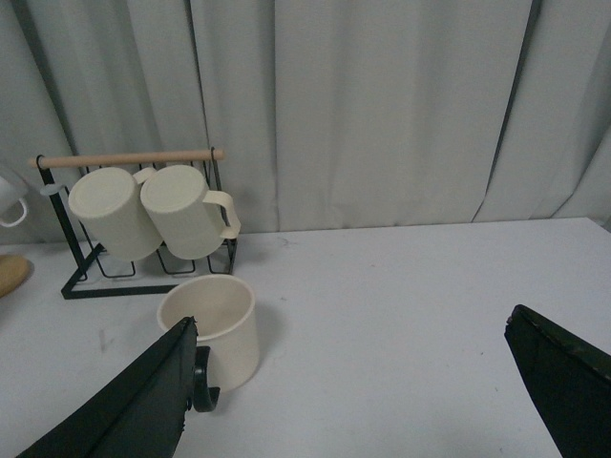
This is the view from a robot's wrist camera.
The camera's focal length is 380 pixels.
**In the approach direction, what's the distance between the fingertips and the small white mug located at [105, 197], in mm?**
approximately 311 millimeters

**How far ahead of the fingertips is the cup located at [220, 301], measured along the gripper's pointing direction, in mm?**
approximately 258 millimeters

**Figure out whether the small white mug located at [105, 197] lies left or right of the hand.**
left

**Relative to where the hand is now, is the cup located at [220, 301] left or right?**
left

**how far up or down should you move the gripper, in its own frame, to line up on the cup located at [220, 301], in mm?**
212 millimeters down

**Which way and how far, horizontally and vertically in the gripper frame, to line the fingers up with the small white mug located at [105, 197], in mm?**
234 millimeters to the left, then 108 millimeters down

